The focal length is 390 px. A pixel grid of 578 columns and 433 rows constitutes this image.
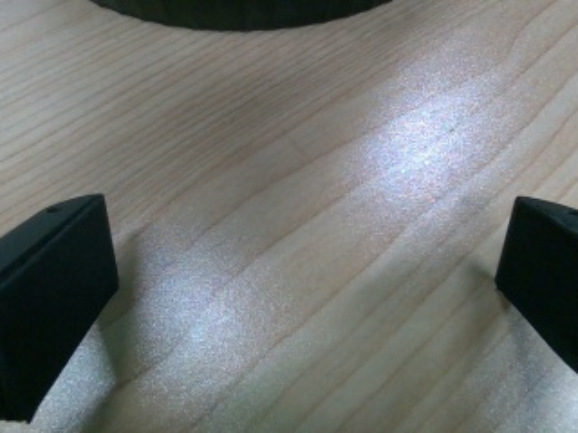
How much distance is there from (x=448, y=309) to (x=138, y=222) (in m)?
0.081

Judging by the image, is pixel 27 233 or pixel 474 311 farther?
pixel 474 311

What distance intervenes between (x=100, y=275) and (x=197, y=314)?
2.5cm

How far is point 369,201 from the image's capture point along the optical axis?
106 mm

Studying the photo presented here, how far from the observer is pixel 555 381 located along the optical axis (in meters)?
0.090

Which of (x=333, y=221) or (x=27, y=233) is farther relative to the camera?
(x=333, y=221)

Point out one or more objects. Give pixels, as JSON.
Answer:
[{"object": "bin", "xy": [242, 9]}]

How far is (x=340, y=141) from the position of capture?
0.369ft

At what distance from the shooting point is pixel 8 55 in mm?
121

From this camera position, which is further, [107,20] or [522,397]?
[107,20]

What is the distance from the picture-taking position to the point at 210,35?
12.7cm

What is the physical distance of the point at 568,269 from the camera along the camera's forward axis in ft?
0.231

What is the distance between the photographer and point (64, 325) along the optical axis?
0.066 metres

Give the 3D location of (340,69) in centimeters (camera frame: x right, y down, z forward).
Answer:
(1.6, -4.6, 12.3)

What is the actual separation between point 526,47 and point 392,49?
45mm

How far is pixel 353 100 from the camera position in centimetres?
11.9

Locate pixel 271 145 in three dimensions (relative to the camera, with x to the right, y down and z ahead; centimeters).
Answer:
(-0.5, -2.0, 11.1)
